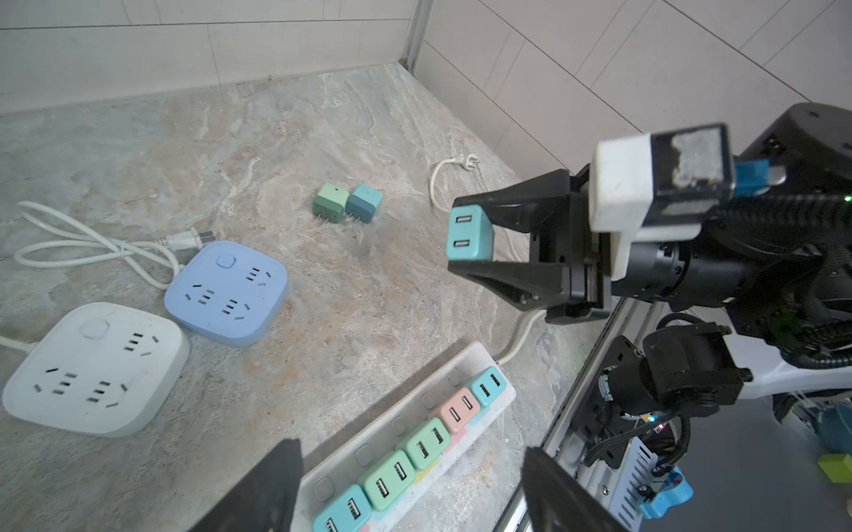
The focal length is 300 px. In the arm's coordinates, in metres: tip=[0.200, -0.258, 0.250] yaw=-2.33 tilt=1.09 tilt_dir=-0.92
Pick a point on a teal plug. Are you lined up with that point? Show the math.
Teal plug: at (469, 235)
Where the gripper would land if lowered straight down: (337, 485)
Gap right in the picture ≈ 0.060 m
Gap up in the picture ≈ 0.138 m
Picture right, in the arm's axes = (cos(yaw), sin(yaw)) = (cos(-2.33), sin(-2.33)) = (-0.688, -0.725)
Picture up, in the arm's axes = (-sin(yaw), cos(yaw)) = (0.725, -0.688)
Move = gap right × picture right + gap up × picture up = 0.060 × (-0.688, -0.725) + 0.138 × (0.725, -0.688) = (0.059, -0.138) m
New position = tip + move = (0.200, -0.258) + (0.059, -0.138) = (0.259, -0.396) m
Distance to move = √(0.059² + (-0.138)²) = 0.150 m
Lined up (within 0.02 m)? 0.150 ≥ 0.02, so no
